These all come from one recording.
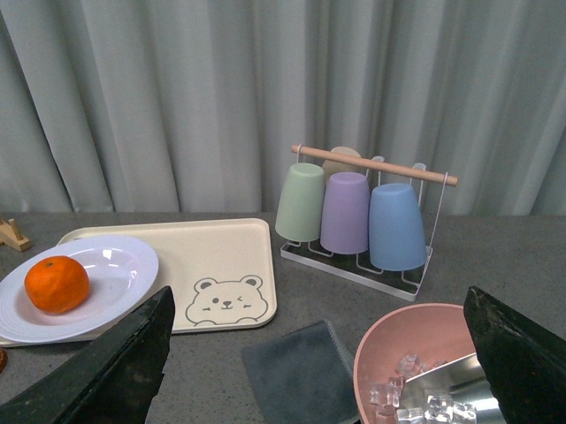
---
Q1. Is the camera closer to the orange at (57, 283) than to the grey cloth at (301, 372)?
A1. No

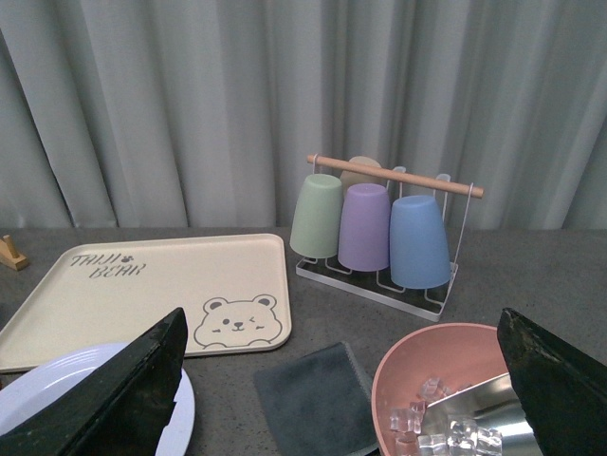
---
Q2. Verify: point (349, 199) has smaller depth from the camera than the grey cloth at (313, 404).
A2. No

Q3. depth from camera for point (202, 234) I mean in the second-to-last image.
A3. 67.6 cm

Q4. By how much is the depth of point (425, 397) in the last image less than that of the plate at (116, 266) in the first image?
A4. 22.8 cm

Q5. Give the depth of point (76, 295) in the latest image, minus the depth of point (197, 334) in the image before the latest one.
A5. 10.7 cm

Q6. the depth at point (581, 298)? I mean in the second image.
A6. 55.6 cm

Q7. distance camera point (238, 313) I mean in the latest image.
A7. 53.1 cm

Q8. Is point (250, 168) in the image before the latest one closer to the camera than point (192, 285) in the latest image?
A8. No

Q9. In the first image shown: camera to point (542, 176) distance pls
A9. 69.0 cm

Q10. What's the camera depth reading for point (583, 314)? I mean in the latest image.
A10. 52.7 cm

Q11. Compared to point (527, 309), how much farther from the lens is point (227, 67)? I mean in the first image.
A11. 9.8 cm

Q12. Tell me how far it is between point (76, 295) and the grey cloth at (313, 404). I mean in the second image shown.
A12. 40.8 cm

